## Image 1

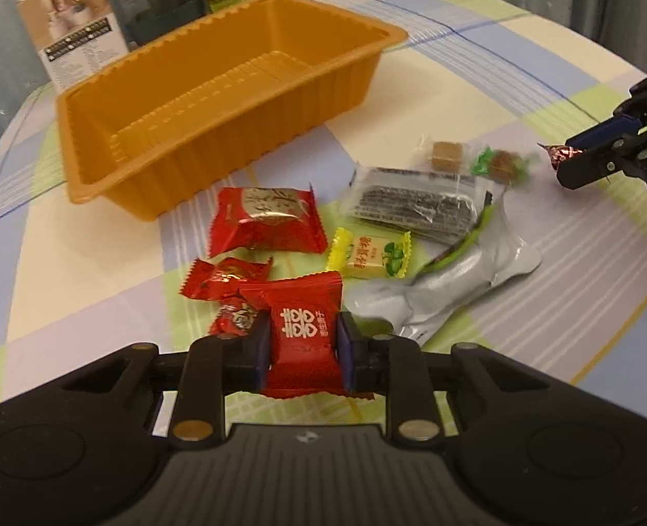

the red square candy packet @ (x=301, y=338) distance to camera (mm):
137
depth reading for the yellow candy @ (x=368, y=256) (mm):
205
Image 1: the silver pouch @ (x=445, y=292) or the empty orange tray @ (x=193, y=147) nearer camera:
silver pouch
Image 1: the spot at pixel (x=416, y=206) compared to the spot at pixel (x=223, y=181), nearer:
spot at pixel (x=416, y=206)
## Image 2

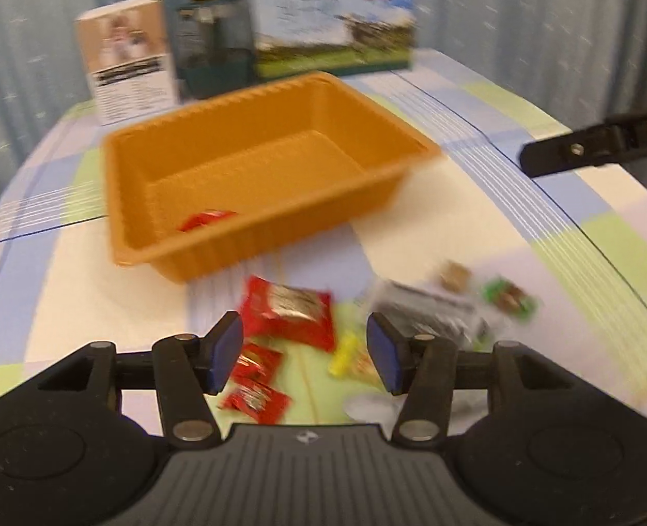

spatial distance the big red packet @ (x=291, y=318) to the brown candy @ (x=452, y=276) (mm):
127
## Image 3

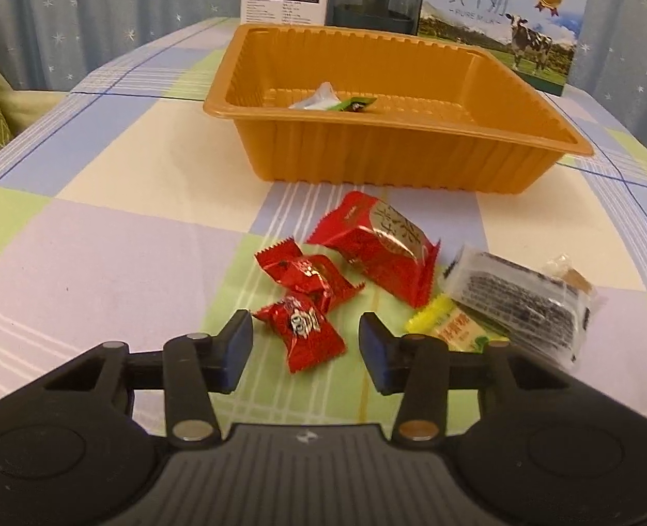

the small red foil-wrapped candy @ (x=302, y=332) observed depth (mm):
157
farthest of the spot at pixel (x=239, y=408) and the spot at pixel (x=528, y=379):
spot at pixel (x=239, y=408)
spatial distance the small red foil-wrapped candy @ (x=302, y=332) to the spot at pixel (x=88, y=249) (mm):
136
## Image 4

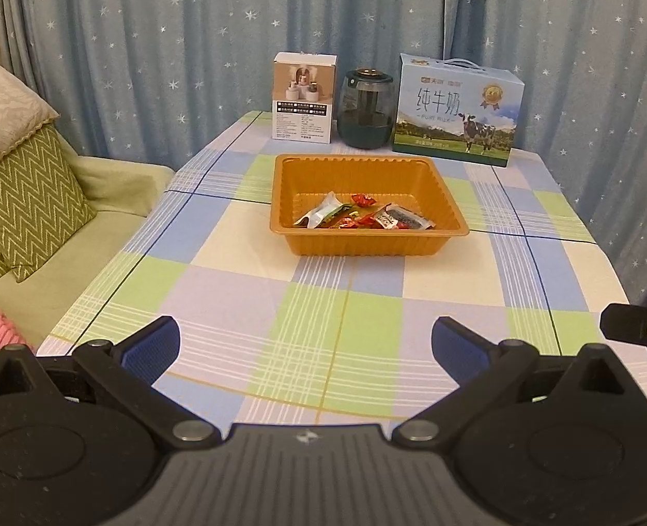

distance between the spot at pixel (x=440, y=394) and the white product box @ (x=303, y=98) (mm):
649
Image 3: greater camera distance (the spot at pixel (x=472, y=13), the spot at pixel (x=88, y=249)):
spot at pixel (x=472, y=13)
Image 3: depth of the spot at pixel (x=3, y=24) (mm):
672
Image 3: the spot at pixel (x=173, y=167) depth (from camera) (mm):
256
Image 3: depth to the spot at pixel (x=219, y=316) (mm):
177
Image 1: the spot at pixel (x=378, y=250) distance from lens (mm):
205
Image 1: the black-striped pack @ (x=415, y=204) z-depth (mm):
211
